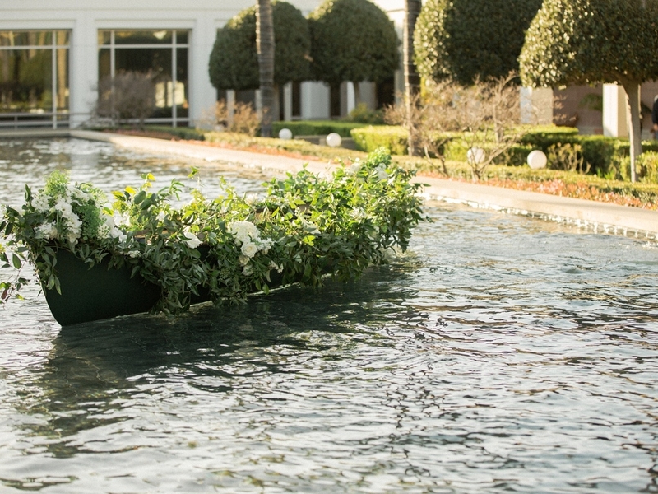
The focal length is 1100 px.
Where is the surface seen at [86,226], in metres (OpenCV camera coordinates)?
(-1.68, -0.15, 7.61)

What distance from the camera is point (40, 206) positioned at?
747 centimetres

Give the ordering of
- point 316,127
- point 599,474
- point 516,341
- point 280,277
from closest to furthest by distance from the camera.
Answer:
point 599,474
point 516,341
point 280,277
point 316,127

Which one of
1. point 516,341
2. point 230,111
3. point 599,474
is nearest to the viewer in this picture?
point 599,474

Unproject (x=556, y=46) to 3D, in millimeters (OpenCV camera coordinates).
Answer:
(3312, -2917, 16085)

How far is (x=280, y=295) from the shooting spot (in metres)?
9.16

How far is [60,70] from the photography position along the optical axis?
41.6m

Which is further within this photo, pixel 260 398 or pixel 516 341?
pixel 516 341

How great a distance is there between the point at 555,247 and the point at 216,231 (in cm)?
450

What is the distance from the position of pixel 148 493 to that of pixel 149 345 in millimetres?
2761

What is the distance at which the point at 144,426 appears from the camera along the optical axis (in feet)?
18.5

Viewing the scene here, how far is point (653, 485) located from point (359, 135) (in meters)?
22.8

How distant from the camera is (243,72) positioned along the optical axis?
3372 cm

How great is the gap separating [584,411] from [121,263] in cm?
355

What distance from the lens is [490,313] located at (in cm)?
833

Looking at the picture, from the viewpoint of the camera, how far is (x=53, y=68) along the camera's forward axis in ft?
136

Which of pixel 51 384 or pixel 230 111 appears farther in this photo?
pixel 230 111

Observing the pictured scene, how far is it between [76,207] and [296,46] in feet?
88.1

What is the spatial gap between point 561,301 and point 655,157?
8.28m

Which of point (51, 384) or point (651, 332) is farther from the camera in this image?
point (651, 332)

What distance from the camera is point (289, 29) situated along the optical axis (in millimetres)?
33739

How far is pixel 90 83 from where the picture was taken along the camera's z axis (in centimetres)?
4106

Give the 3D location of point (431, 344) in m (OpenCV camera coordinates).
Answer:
(0.68, 0.65, 7.34)
